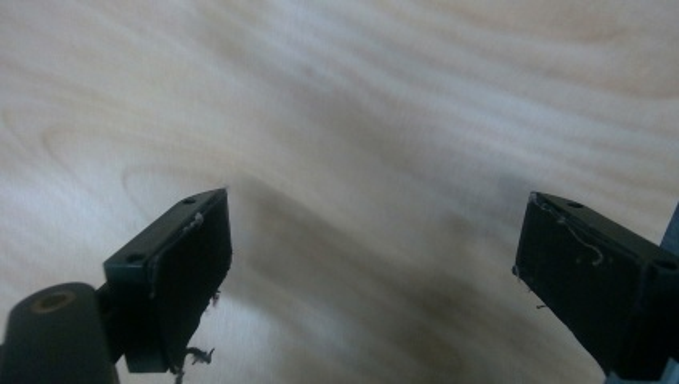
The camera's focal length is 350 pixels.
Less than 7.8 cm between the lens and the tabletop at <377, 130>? no
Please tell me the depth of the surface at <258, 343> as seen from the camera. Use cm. 11.0
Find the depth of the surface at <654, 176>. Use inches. 4.7
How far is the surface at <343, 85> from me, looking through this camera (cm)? 11.8
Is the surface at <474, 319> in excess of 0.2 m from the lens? no
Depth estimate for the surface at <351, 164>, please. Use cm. 11.6
